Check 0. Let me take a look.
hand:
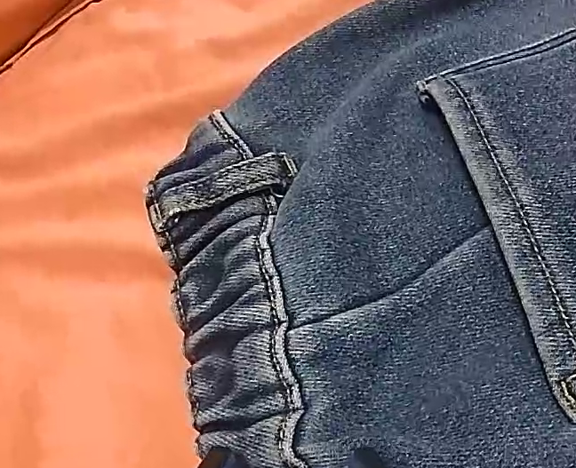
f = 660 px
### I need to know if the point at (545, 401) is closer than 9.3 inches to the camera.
Yes.

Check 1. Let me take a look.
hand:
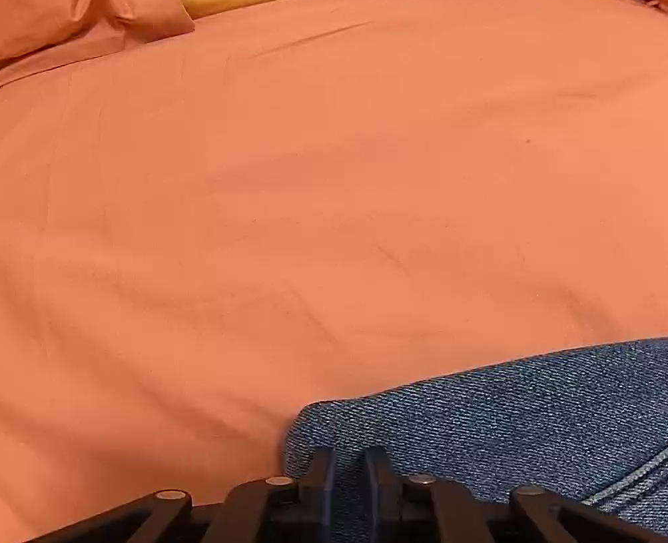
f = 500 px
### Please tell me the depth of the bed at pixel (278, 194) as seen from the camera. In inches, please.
The distance from the camera to the bed at pixel (278, 194) is 9.1 inches.

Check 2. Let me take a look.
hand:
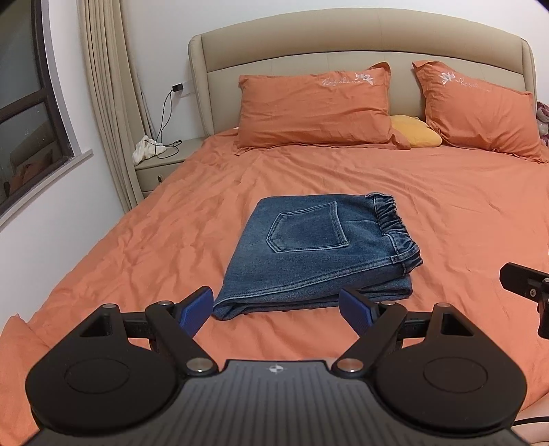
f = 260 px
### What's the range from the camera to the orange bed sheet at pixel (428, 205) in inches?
The orange bed sheet at pixel (428, 205) is at a depth of 20.7 inches.

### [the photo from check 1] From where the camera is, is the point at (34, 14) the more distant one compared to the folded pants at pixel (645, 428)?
Yes.

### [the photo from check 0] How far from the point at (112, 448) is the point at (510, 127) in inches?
Straight-line distance, the point at (510, 127) to the point at (112, 448): 7.8 inches.

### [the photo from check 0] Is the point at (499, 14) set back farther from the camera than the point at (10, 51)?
No.

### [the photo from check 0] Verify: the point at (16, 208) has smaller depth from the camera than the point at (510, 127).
No.

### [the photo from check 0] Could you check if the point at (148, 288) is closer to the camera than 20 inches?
Yes.

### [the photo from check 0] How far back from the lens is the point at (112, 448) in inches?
The depth of the point at (112, 448) is 10.1 inches.

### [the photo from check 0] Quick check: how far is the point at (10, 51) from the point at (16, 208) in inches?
As the crow flies, the point at (10, 51) to the point at (16, 208) is 8.8 inches.

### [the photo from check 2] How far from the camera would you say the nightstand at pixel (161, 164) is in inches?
From the lens, the nightstand at pixel (161, 164) is about 49.1 inches away.

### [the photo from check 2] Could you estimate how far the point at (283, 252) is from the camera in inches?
From where the picture was taken, the point at (283, 252) is about 15.9 inches away.

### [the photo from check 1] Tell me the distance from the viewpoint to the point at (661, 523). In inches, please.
Relative to the camera, the point at (661, 523) sits at a depth of 4.8 inches.

